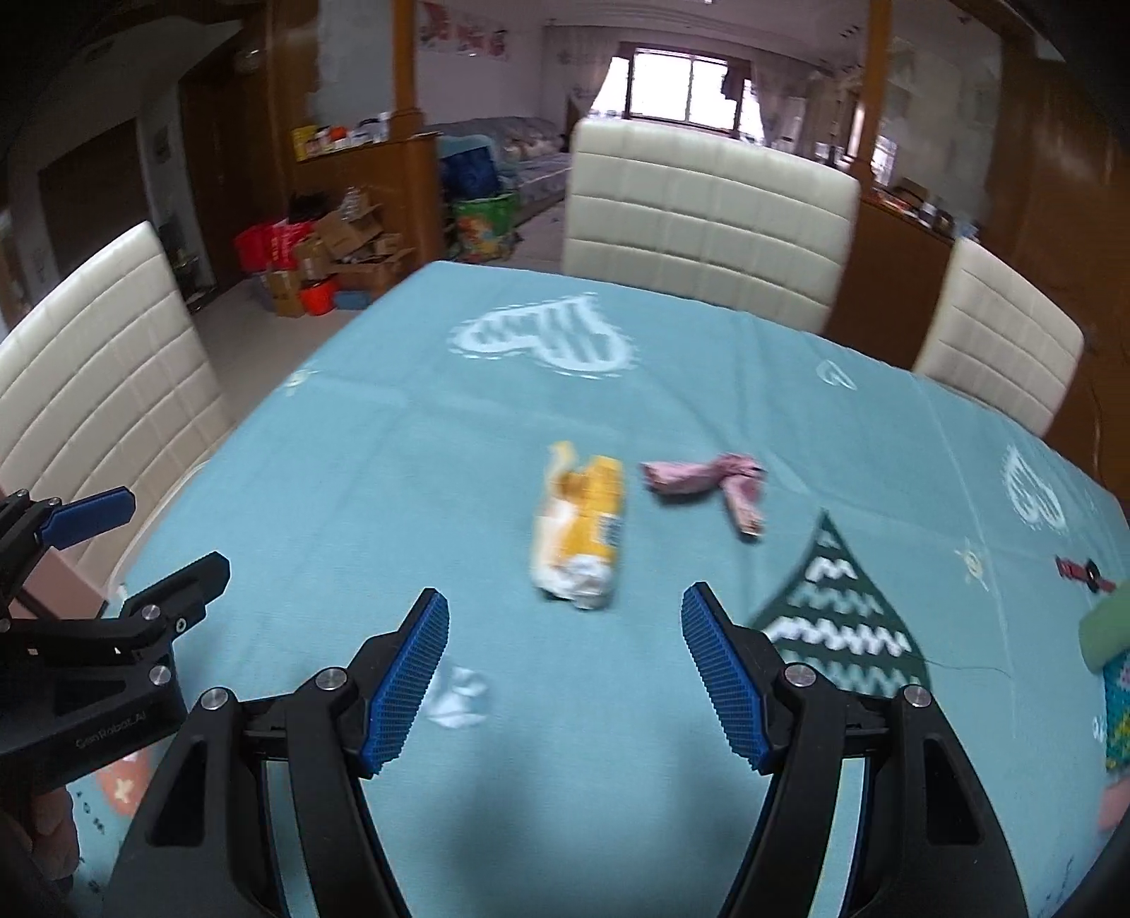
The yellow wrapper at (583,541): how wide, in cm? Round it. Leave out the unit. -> 5
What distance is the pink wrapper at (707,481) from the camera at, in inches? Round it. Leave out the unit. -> 10
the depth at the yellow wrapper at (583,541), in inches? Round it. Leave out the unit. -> 9
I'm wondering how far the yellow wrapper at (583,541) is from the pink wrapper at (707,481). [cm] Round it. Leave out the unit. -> 9
